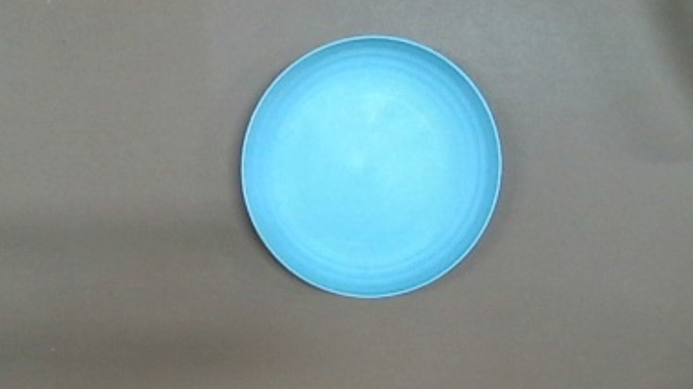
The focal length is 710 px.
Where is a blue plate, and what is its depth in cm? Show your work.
Position in the image: (371, 164)
Endpoints: (278, 259), (463, 74)
Apparent size = √((463 - 278)² + (259 - 74)²) = 262 px
Actual size ≈ 20.2 cm
Distance = focal length × actual size / apparent size = 710 × 20.2 / 262 = 54.7 cm
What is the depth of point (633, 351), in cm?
59.2
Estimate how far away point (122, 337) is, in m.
0.59
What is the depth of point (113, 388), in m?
0.60
